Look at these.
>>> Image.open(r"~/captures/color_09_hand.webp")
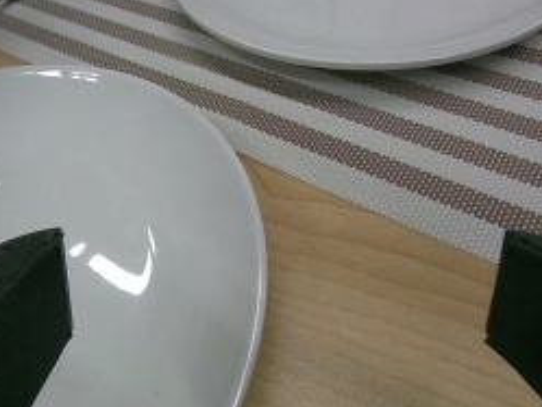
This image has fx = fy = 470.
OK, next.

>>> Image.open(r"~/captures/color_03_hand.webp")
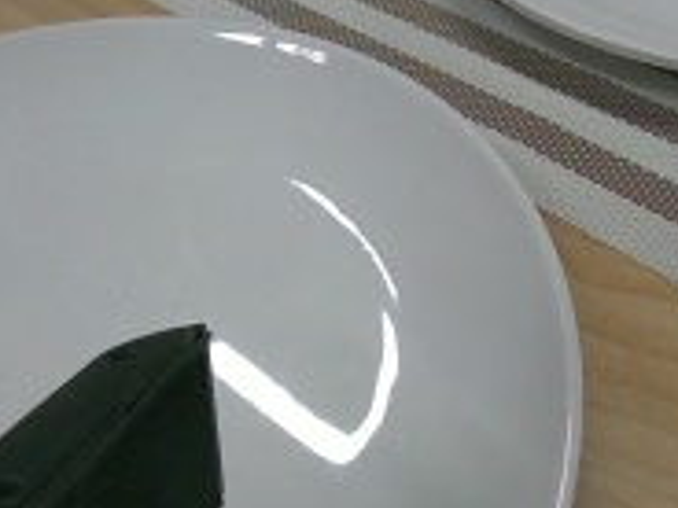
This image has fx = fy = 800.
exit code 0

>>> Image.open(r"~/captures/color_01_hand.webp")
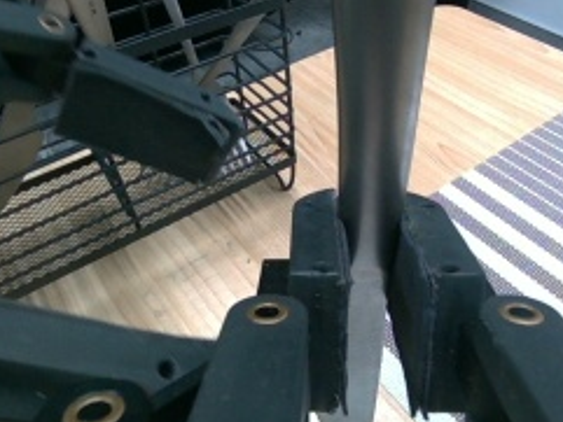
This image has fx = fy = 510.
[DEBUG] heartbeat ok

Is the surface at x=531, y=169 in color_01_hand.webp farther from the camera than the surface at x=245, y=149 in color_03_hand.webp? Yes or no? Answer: Yes.
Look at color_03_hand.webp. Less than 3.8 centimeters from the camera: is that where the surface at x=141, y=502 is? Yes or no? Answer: No.
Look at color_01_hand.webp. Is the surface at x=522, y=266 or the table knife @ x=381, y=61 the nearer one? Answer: The table knife @ x=381, y=61.
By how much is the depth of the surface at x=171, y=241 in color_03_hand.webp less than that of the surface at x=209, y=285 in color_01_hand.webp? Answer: 10.1 centimeters.
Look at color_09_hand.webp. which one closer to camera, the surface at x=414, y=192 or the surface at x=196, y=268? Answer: The surface at x=196, y=268.
